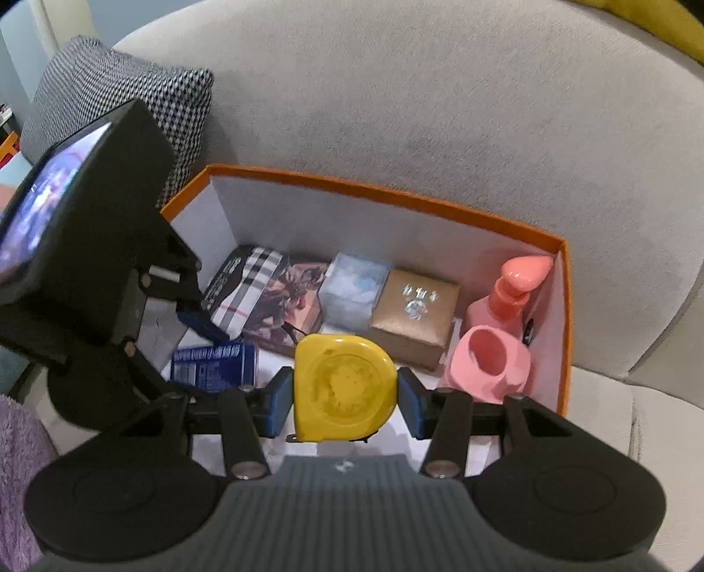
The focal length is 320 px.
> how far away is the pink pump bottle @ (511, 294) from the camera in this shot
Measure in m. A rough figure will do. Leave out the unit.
0.19
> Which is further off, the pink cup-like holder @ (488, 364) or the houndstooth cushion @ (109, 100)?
houndstooth cushion
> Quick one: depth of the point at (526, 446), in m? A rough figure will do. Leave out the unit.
0.06
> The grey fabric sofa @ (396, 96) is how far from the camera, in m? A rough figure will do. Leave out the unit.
0.21
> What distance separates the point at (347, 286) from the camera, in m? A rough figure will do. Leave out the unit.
0.25
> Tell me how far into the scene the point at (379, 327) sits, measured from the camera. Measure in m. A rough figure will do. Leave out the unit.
0.23
